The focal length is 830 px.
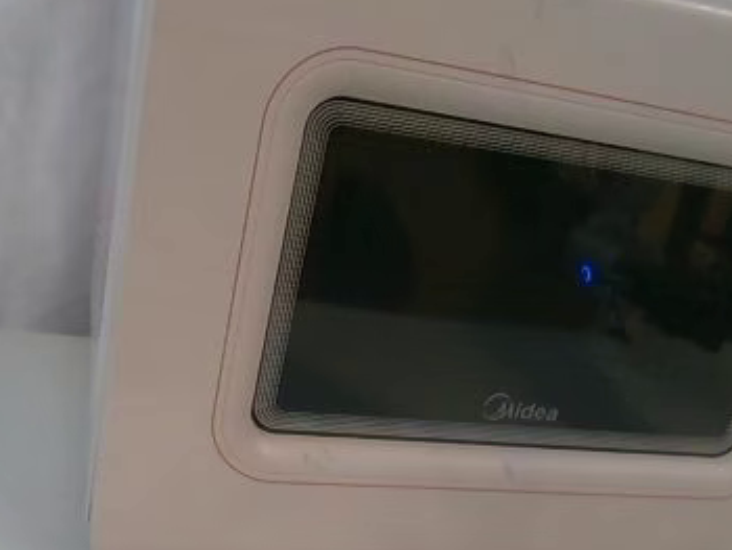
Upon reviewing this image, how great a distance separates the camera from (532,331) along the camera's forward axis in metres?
0.329

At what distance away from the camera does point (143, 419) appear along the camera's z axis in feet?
0.937

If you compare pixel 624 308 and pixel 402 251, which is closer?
pixel 402 251

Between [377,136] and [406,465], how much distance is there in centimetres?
13.1

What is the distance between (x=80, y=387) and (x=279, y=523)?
193mm

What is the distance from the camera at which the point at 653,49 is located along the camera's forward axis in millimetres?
293

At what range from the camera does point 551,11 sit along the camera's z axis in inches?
10.89

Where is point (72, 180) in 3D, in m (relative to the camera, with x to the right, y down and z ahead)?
(-0.202, -0.065, 0.564)

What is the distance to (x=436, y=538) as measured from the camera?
1.127 ft

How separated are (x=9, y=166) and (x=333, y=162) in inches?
14.07

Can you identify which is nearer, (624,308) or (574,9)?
(574,9)

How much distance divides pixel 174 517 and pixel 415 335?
114 millimetres

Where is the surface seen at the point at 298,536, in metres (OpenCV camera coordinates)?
(-0.027, 0.104, 0.322)

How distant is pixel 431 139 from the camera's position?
11.20 inches

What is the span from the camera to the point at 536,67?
28.2cm

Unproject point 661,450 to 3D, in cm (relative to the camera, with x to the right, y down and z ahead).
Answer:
(13.1, 7.9, 37.5)

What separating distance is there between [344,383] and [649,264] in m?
0.128

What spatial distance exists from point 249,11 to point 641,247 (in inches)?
6.88

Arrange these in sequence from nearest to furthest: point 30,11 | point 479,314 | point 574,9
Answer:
point 574,9 < point 479,314 < point 30,11

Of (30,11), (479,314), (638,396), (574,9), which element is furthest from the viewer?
(30,11)

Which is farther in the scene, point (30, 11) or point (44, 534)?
point (30, 11)

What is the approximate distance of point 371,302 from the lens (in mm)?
302

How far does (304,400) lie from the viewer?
308mm
